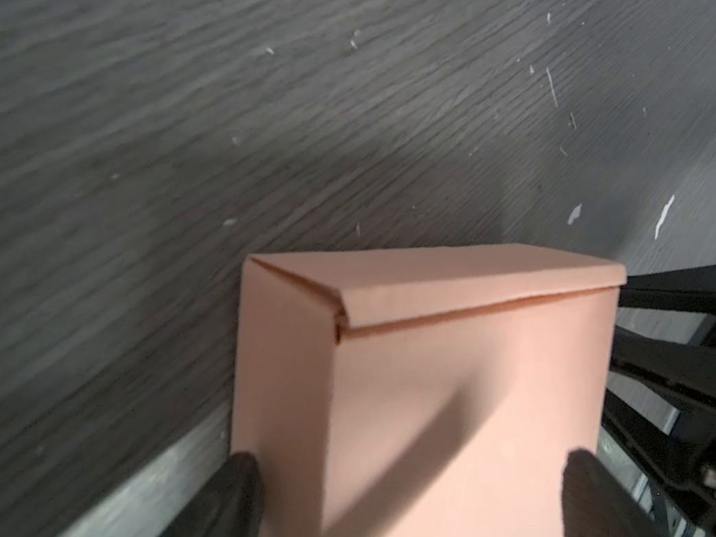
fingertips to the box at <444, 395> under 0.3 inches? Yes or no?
no

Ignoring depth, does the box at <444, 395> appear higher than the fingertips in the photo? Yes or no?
yes

